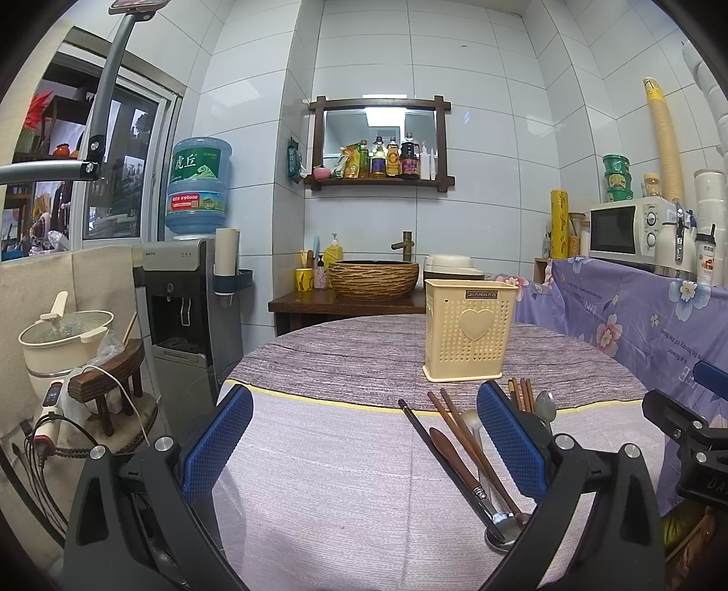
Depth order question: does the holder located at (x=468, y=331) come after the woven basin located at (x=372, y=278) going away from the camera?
no
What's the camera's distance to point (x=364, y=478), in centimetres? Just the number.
22.3
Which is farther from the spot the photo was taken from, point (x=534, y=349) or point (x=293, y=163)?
point (x=293, y=163)
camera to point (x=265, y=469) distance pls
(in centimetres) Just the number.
22.5
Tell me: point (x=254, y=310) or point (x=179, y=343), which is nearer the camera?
point (x=179, y=343)
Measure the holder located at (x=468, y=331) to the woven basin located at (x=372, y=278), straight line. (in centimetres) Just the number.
64.9
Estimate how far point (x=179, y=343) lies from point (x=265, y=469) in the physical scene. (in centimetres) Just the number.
91.5
